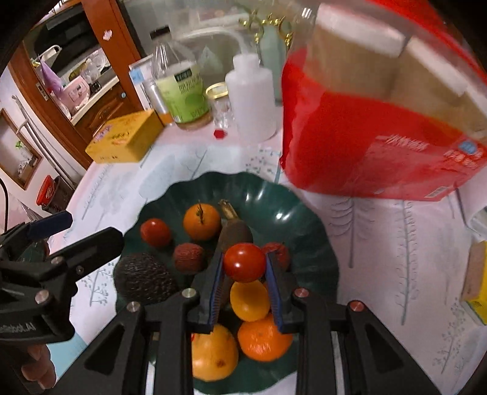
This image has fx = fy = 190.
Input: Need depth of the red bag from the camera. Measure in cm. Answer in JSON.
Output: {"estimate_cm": 10.2}
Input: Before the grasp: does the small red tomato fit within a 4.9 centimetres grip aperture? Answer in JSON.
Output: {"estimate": true}
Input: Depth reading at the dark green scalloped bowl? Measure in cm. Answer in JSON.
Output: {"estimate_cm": 16.2}
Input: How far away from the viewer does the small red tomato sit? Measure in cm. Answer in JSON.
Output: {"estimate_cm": 10.4}
